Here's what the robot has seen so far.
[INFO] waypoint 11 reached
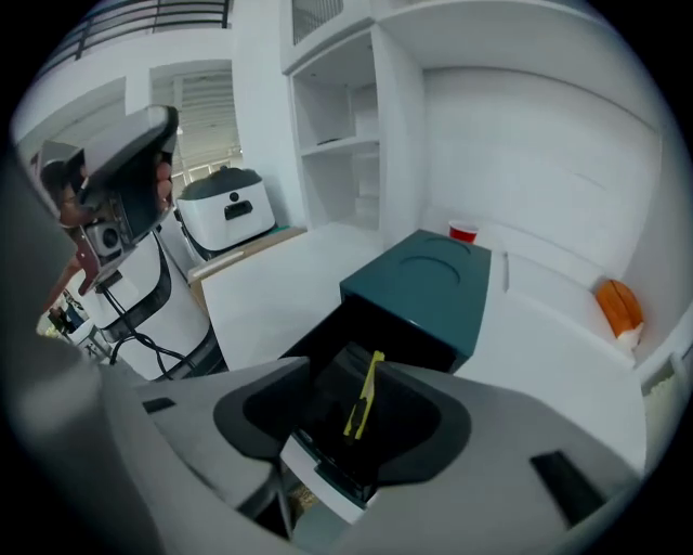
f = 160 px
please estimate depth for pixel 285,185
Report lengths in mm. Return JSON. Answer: {"estimate_mm": 940}
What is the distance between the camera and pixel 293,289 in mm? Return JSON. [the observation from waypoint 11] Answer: {"estimate_mm": 295}
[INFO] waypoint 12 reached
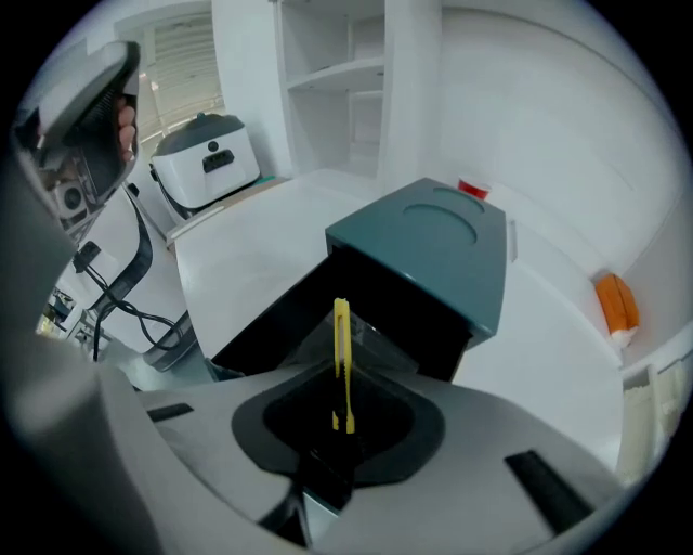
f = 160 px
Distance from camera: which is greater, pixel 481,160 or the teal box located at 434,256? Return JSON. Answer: {"estimate": "pixel 481,160"}
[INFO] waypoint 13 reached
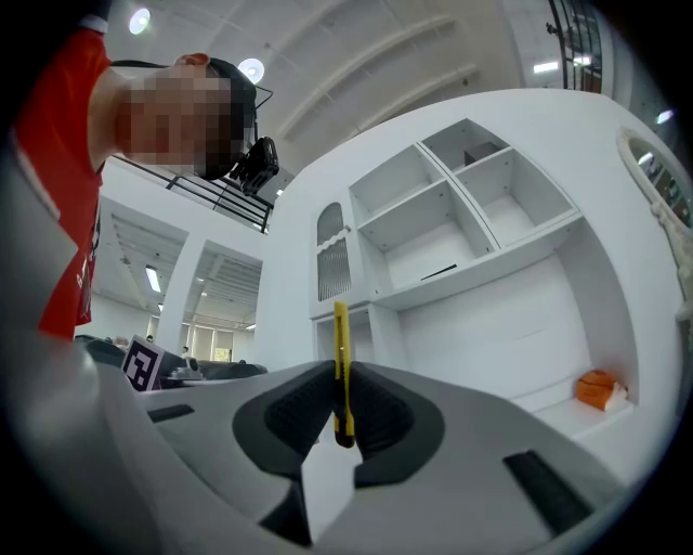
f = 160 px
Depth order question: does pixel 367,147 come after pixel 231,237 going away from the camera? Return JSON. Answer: {"estimate": false}
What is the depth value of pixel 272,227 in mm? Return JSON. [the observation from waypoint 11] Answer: {"estimate_mm": 1009}
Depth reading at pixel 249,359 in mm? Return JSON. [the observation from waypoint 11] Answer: {"estimate_mm": 186}
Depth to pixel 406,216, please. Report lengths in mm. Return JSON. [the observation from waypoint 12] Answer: {"estimate_mm": 154}
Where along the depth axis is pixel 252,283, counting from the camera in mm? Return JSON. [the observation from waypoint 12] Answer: {"estimate_mm": 192}
